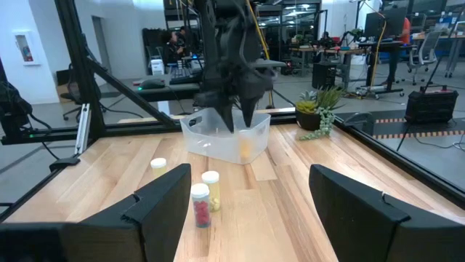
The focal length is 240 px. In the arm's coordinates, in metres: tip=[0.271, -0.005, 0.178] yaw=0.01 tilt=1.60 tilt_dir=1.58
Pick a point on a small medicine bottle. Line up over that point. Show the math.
Small medicine bottle: at (211, 177)
Spot straight below the gripper: below the picture
Gap right in the picture ≈ -0.048 m
Gap up in the picture ≈ 0.231 m
Picture right, in the arm's axes = (cos(yaw), sin(yaw)) = (cos(0.01), sin(0.01)) = (1.000, 0.010)
Picture up, in the arm's axes = (-sin(yaw), cos(yaw)) = (-0.010, 1.000)
Move = gap right × picture right + gap up × picture up = -0.048 × (1.000, 0.010) + 0.231 × (-0.010, 1.000) = (-0.050, 0.231) m
Target = tip + move = (0.271, -0.005) + (-0.050, 0.231) = (0.221, 0.226) m
Length of the move = √((-0.050)² + 0.231²) = 0.236 m
Already lined up (within 0.02 m)? 0.236 ≥ 0.02, so no
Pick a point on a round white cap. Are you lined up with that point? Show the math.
Round white cap: at (158, 162)
Spot straight below the gripper: below the picture
Gap right in the picture ≈ -0.146 m
Gap up in the picture ≈ 0.283 m
Picture right, in the arm's axes = (cos(yaw), sin(yaw)) = (cos(0.01), sin(0.01)) = (1.000, 0.010)
Picture up, in the arm's axes = (-sin(yaw), cos(yaw)) = (-0.010, 1.000)
Move = gap right × picture right + gap up × picture up = -0.146 × (1.000, 0.010) + 0.283 × (-0.010, 1.000) = (-0.149, 0.282) m
Target = tip + move = (0.271, -0.005) + (-0.149, 0.282) = (0.122, 0.277) m
Length of the move = √((-0.149)² + 0.282²) = 0.319 m
Lined up (within 0.02 m)? 0.319 ≥ 0.02, so no
